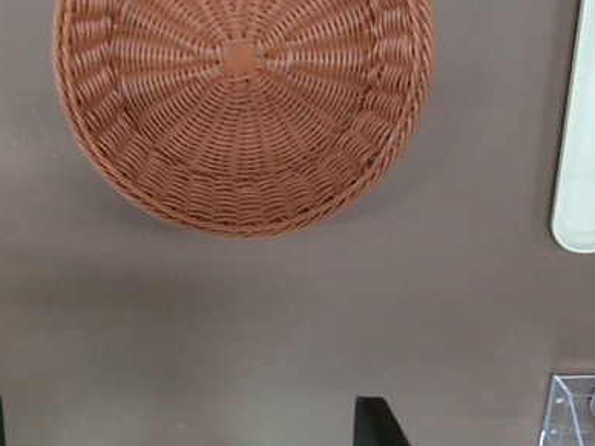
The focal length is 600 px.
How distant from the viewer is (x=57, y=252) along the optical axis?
0.566m

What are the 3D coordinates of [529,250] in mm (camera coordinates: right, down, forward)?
(220, 26, 598)

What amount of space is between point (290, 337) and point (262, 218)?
0.163 m

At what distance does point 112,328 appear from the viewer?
605 millimetres

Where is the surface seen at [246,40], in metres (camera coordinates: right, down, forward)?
(-0.043, -0.150, 0.486)

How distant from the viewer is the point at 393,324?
62.2cm

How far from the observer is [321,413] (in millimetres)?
663

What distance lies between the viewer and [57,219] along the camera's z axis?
0.553 metres

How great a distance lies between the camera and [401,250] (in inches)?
23.22

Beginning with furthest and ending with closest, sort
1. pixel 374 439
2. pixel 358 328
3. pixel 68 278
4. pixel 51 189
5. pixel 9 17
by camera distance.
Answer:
1. pixel 358 328
2. pixel 68 278
3. pixel 51 189
4. pixel 9 17
5. pixel 374 439

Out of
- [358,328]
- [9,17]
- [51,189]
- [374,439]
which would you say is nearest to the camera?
[374,439]

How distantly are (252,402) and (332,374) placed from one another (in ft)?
0.305

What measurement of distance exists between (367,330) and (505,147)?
0.728ft

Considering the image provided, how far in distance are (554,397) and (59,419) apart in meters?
0.542

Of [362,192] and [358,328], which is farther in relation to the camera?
[358,328]

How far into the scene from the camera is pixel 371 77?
0.500 metres

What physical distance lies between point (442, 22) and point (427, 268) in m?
0.231

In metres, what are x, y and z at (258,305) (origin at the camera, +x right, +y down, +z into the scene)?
(-0.041, 0.084, 0.605)

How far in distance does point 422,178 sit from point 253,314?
213 millimetres

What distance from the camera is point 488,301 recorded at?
61.8 cm

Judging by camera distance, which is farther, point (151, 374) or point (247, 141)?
point (151, 374)

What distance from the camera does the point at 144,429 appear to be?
660 mm

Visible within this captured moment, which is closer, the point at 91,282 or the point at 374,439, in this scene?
the point at 374,439
